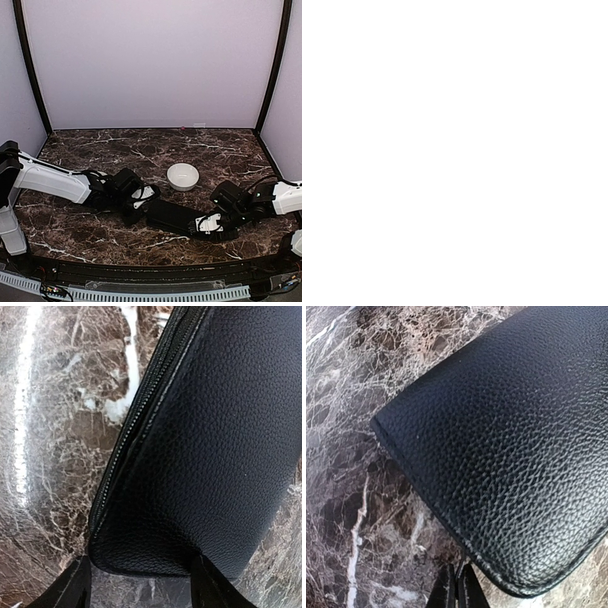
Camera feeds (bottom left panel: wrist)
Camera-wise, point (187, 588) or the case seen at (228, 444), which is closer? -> the case seen at (228, 444)
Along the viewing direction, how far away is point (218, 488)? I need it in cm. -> around 10 centimeters
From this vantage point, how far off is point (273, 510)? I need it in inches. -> around 5 inches
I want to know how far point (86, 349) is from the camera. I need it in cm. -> around 9 centimeters
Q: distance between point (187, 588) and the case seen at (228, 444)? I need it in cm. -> around 10 centimeters
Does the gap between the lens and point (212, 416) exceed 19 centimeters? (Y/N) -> N
